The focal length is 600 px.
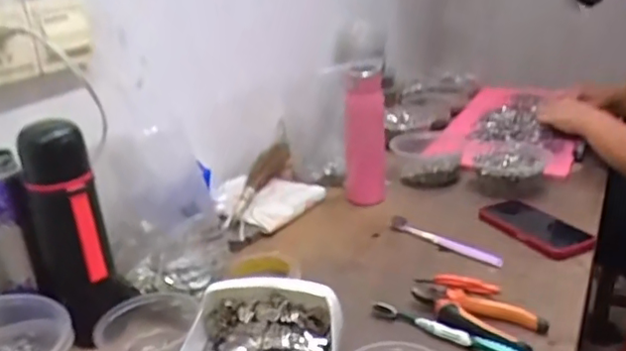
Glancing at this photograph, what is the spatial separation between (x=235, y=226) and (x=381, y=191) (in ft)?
1.040

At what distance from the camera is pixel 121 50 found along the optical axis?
2.850 feet

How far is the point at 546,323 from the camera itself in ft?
2.078

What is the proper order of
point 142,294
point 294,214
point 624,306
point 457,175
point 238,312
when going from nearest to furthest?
point 238,312 → point 142,294 → point 294,214 → point 457,175 → point 624,306

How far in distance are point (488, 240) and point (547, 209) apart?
0.501 ft

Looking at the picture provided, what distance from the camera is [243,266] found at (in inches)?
30.74

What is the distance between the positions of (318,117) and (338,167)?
4.13 inches

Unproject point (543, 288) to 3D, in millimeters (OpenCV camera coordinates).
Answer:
(282, 138, 721)

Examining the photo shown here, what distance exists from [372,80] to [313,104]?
0.129 m

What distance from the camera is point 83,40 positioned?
2.594 feet

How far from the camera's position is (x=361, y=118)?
96.9 centimetres

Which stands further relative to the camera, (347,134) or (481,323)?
(347,134)

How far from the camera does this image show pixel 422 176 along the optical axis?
3.422ft

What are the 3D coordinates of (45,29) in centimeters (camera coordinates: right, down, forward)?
(-32.0, -17.5, 73.1)

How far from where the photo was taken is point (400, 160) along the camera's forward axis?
3.394 feet

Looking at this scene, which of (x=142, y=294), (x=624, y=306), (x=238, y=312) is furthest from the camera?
(x=624, y=306)

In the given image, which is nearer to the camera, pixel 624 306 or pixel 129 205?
pixel 129 205

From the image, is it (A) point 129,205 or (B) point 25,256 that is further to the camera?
(A) point 129,205

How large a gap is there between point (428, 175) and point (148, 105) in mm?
476

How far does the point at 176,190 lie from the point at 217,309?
159 mm

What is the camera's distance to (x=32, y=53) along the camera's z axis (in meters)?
0.711

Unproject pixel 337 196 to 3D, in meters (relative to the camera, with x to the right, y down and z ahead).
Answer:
(0.043, 0.037, 1.031)

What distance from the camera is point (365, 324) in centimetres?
68.7
